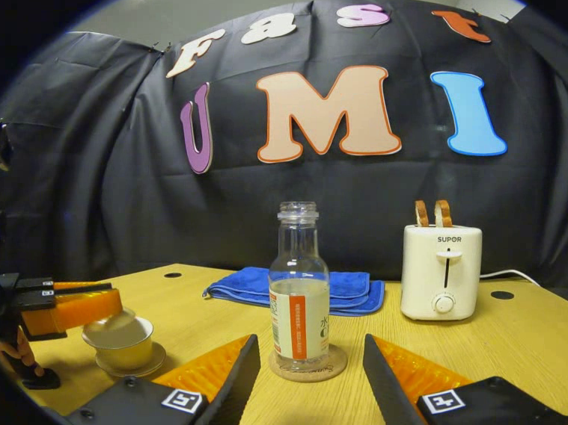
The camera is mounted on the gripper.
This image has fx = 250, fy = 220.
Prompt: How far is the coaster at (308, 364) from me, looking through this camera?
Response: roughly 0.187 metres

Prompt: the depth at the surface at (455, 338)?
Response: roughly 0.206 metres

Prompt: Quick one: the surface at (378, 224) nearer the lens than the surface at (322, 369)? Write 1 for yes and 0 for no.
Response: 0

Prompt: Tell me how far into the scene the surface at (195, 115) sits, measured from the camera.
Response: roughly 0.701 metres

